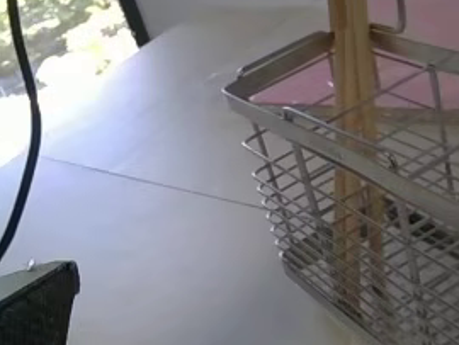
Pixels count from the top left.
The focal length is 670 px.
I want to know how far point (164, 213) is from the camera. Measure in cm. About 55.1 centimeters.
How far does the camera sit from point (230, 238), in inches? About 19.3 inches.
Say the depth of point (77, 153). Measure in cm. About 71.6 centimeters.
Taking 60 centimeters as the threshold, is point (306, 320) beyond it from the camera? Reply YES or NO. NO.
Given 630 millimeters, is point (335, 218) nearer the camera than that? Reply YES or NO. YES.
